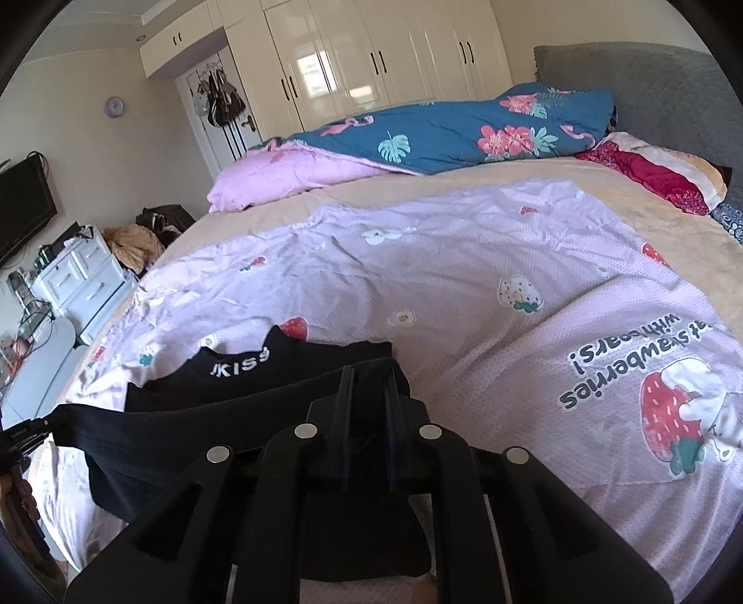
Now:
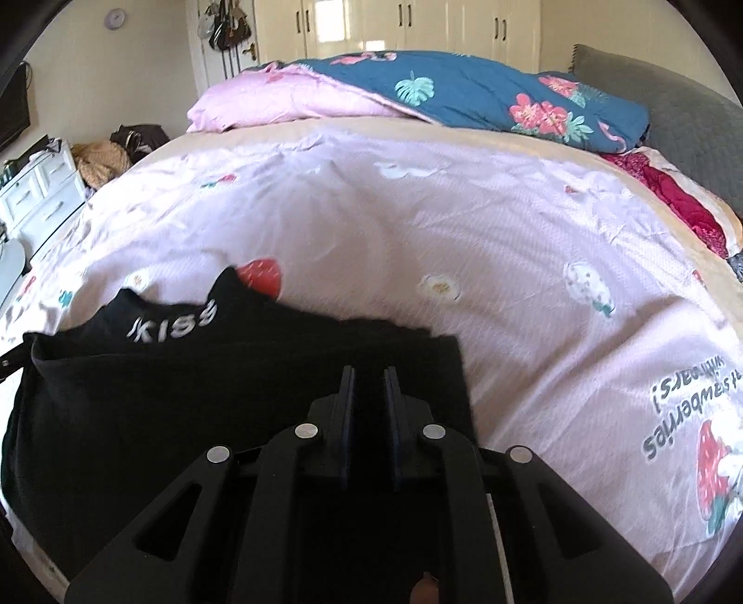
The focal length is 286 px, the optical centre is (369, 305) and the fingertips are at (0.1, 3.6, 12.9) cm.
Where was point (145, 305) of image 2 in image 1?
[219, 356]
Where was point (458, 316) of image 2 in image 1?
[411, 333]
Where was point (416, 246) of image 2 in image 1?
[390, 293]
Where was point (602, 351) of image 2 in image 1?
[518, 335]
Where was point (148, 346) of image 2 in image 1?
[228, 378]
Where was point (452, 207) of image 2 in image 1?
[416, 259]
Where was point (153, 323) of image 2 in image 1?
[228, 364]
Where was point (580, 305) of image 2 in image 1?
[504, 308]
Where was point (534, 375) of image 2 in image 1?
[456, 360]
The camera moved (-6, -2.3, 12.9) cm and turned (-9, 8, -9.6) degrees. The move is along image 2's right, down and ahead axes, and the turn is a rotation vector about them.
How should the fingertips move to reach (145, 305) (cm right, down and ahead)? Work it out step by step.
Same point in image 1: (219, 356)
Lens distortion: too large to triangulate
Depth ≈ 19.8 cm
Right of the camera ≈ -20.2 cm
Down from the camera ≈ 0.0 cm
From the fingertips = (right, down, depth) − fingertips = (-20.2, 0.0, 19.8) − (0.1, 3.6, 12.9) = (-20.3, -3.6, 6.9) cm
Is that point where the fingertips would close? no
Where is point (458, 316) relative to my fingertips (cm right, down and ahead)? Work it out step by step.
Same point in image 1: (411, 333)
Lens distortion: small
With the camera's turn undone = (411, 333) rotated by (9, -8, 9.6) degrees = (369, 291)
Parallax in x = 369 − 458 = -89 px
Pixels from centre = 369 − 369 = 0 px
Depth = (focal length × move right − pixels from centre × move ahead) / parallax = (286 × (-6) − 0 × 12.9) / (-89) = (-1716 − 0) / (-89) = -1716 / (-89) = 19.3 cm
Right of the camera ≈ 6.2 cm
Down from the camera ≈ 0.8 cm
From the fingertips = (right, down, depth) − fingertips = (6.2, 0.8, 19.3) − (0.1, 3.6, 12.9) = (6.1, -2.8, 6.4) cm
Is that point where the fingertips would close? no
